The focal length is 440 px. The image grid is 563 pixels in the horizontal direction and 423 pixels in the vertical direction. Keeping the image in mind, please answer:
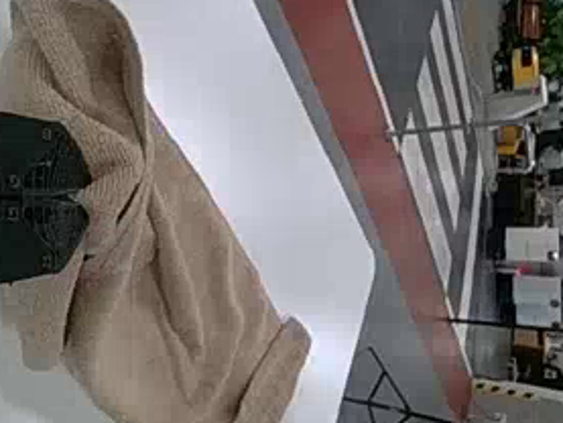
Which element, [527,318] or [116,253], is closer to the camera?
[116,253]

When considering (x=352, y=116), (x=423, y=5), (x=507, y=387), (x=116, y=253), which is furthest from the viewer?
(x=507, y=387)

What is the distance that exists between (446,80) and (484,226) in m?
3.214

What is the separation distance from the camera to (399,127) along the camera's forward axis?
12.706 ft

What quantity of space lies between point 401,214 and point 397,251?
1.092 ft

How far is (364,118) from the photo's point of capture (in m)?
3.144

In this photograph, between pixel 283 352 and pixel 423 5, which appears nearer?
pixel 283 352

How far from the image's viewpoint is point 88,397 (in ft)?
1.081

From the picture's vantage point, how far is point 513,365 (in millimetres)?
9308

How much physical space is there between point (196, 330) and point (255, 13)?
1.248 ft

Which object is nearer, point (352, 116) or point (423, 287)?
point (352, 116)

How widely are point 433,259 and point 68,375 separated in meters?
4.807

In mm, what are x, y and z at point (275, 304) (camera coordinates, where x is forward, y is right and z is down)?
(567, -9, 117)

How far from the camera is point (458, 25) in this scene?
20.513ft

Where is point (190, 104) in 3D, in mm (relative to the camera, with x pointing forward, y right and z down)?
(433, -92, -107)

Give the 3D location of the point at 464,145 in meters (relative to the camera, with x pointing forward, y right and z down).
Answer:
(6.385, 2.538, -0.930)

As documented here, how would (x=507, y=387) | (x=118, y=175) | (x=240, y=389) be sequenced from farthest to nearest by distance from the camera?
(x=507, y=387) > (x=240, y=389) > (x=118, y=175)

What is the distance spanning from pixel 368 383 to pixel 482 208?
17.665 feet

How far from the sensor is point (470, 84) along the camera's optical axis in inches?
268.71

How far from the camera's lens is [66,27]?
22.6 cm

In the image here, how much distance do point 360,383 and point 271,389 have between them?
272.5 centimetres

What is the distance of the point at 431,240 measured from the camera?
4738 mm

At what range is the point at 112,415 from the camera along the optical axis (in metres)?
0.342
